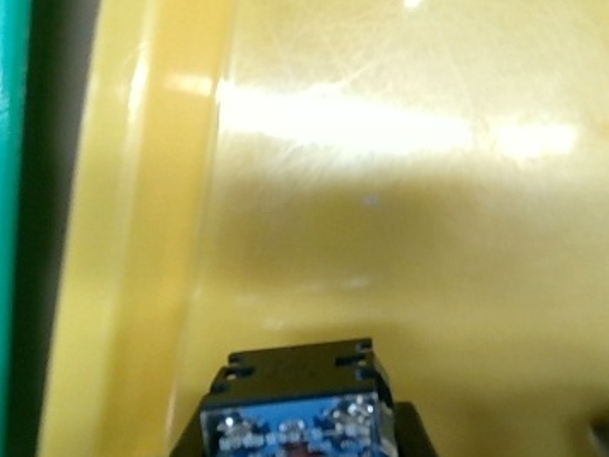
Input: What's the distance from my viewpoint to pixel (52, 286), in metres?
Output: ~0.191 m
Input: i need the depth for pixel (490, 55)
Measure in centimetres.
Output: ~17.4 cm
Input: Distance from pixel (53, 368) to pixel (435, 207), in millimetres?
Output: ~105 mm
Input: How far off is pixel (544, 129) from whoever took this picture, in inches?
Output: ~6.8 in
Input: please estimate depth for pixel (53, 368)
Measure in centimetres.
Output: ~16.8 cm
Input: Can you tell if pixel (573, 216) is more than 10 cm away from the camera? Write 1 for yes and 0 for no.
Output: 1
